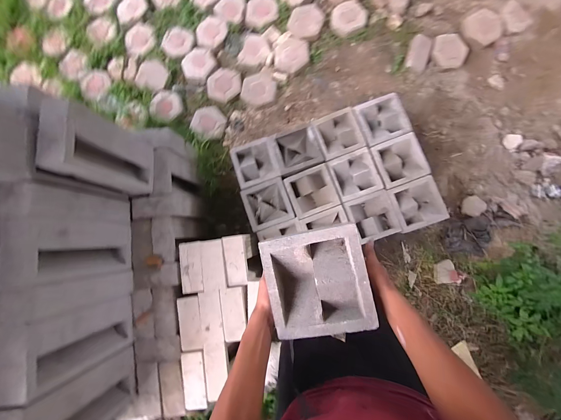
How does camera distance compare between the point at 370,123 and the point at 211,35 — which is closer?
the point at 370,123

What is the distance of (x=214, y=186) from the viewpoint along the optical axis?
1.387m

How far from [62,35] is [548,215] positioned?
122.16 inches

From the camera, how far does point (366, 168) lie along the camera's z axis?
3.684 feet

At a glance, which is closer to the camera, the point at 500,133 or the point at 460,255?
the point at 460,255

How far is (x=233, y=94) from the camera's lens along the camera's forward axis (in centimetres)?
149.3

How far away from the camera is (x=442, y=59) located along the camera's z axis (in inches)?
55.42

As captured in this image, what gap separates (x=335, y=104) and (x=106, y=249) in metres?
1.380

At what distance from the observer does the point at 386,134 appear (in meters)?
1.122

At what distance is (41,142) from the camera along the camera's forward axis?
73.2 cm

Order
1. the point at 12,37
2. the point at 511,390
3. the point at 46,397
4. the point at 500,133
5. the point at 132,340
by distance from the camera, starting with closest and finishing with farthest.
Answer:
the point at 46,397 < the point at 132,340 < the point at 511,390 < the point at 500,133 < the point at 12,37

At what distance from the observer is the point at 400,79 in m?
1.437

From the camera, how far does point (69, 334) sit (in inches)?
30.91

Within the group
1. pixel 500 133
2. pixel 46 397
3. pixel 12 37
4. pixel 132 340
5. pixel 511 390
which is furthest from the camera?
pixel 12 37

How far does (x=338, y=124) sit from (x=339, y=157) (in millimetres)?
165

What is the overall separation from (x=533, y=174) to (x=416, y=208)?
0.852m

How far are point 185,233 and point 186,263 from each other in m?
0.185

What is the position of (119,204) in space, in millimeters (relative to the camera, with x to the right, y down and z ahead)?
(-671, -21, 1043)

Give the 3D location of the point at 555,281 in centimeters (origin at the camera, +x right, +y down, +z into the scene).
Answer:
(110.3, 28.9, 100.6)

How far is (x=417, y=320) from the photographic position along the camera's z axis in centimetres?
43.2

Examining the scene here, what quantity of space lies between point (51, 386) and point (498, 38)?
2.540 metres

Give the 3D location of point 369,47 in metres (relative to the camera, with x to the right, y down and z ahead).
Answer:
(0.510, -0.927, 1.428)

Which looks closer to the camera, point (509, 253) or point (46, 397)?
point (46, 397)
